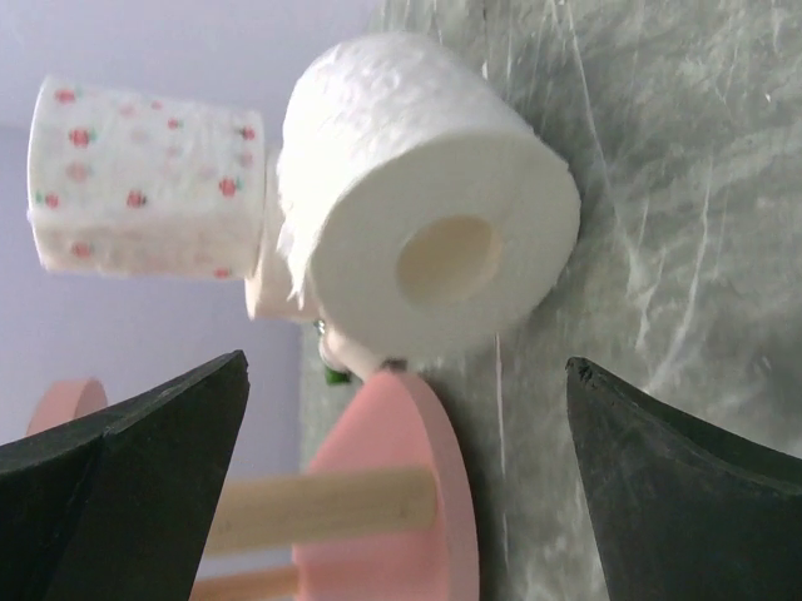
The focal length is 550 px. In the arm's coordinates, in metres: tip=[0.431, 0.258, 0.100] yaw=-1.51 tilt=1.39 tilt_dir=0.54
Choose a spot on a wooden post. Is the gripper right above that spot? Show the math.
Wooden post: at (276, 512)
Spot straight below the gripper: (638, 372)
Offset right in the picture ≈ -0.104 m
Offset up in the picture ≈ -0.055 m
Picture right, in the arm's axes = (cos(yaw), sin(yaw)) = (cos(-1.51), sin(-1.51)) = (0.061, -0.998)
Picture up, in the arm's axes = (-sin(yaw), cos(yaw)) = (0.998, 0.061)
Move = offset right × picture right + offset up × picture up = -0.104 × (0.061, -0.998) + (-0.055) × (0.998, 0.061) = (-0.061, 0.100) m
New position = tip + move = (0.431, 0.258) + (-0.061, 0.100) = (0.370, 0.358) m
Length of the move = √((-0.061)² + 0.100²) = 0.117 m
Lined up (within 0.02 m)? 0.117 ≥ 0.02, so no
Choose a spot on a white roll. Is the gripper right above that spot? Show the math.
White roll: at (431, 200)
Spot straight below the gripper: (638, 372)
Offset right in the picture ≈ -0.015 m
Offset up in the picture ≈ 0.055 m
Picture right, in the arm's axes = (cos(yaw), sin(yaw)) = (cos(-1.51), sin(-1.51)) = (0.061, -0.998)
Picture up, in the arm's axes = (-sin(yaw), cos(yaw)) = (0.998, 0.061)
Move = offset right × picture right + offset up × picture up = -0.015 × (0.061, -0.998) + 0.055 × (0.998, 0.061) = (0.054, 0.018) m
New position = tip + move = (0.431, 0.258) + (0.054, 0.018) = (0.485, 0.276) m
Length of the move = √(0.054² + 0.018²) = 0.057 m
Lined up (within 0.02 m)? 0.057 ≥ 0.02, so no
